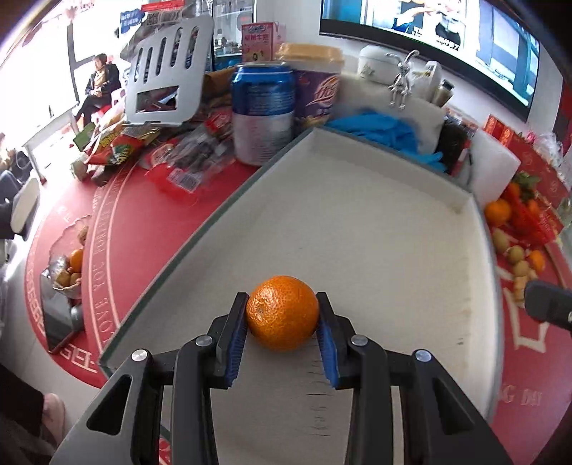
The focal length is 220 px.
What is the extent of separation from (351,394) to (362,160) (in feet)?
0.734

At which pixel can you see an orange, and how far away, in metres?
[282,313], 0.095 metres

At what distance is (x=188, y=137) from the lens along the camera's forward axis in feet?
0.695

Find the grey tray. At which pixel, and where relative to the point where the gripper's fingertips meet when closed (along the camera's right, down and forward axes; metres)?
(358, 200), offset (0.071, -0.075, 0.060)

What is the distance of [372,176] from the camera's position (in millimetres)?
219

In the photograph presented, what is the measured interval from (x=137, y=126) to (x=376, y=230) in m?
0.334

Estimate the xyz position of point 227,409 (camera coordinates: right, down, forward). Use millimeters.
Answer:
(-28, 86, 88)

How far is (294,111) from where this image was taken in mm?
210

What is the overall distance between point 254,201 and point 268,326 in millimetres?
98

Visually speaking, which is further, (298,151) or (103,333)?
(298,151)

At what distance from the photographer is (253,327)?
0.328 ft

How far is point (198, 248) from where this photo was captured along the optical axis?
0.123 m

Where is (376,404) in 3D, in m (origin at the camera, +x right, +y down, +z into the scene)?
(0.027, 0.046, 0.046)

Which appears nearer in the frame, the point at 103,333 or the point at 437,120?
the point at 103,333

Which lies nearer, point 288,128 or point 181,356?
point 181,356

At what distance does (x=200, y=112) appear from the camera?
0.222 metres

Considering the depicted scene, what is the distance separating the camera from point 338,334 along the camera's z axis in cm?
8.1

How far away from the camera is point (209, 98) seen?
26.2cm

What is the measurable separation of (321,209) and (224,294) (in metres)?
0.104
